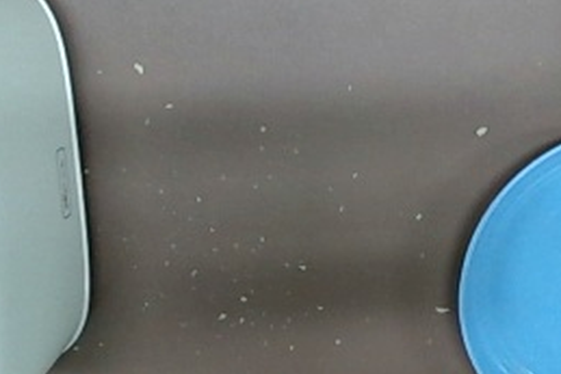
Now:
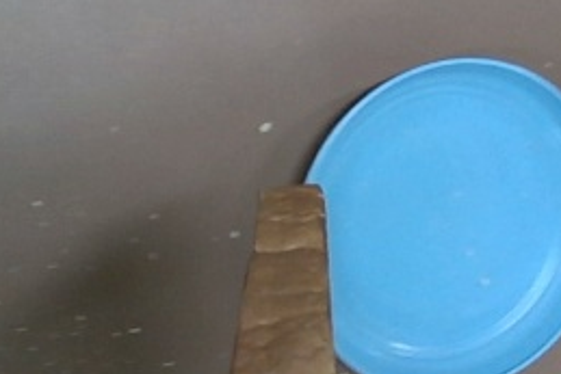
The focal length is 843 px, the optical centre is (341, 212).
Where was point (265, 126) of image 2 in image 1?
[482, 130]
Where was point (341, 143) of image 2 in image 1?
[545, 170]
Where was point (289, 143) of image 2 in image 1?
[498, 153]
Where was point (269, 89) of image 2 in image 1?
[497, 99]
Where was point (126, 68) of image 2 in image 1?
[379, 38]
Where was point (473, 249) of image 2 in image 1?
out of view
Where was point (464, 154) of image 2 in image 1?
out of view
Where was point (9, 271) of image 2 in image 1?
[220, 177]
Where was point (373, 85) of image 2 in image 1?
out of view
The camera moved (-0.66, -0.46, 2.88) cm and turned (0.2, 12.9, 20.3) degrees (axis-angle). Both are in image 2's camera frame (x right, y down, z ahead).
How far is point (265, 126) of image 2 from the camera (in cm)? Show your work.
Match in image 1: (482, 130)
Lens distortion: small
With the camera's turn undone = (482, 130) rotated by (-0.2, -12.9, -20.3) degrees = (258, 123)
Disparity in x = 258 − 265 = -7 px, too small to triangulate
Depth by eye ≈ 45.7 cm
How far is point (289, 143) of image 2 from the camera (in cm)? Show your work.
Match in image 1: (498, 153)
Lens distortion: small
With the camera's turn undone = (498, 153) rotated by (-0.2, -12.9, -20.3) degrees = (281, 140)
Disparity in x = 281 − 289 = -8 px, too small to triangulate
Depth by eye ≈ 46.3 cm
